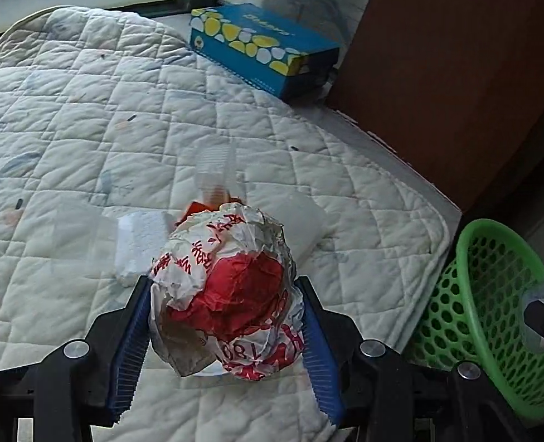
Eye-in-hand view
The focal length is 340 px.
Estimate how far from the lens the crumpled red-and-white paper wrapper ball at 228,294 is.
Roughly 9.2 cm

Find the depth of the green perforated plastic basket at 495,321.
Roughly 46.2 cm

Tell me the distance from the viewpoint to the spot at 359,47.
Roughly 47.4 cm

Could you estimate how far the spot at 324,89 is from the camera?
Roughly 61.0 cm

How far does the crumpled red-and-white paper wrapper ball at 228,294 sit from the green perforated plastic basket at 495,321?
Roughly 55.5 cm

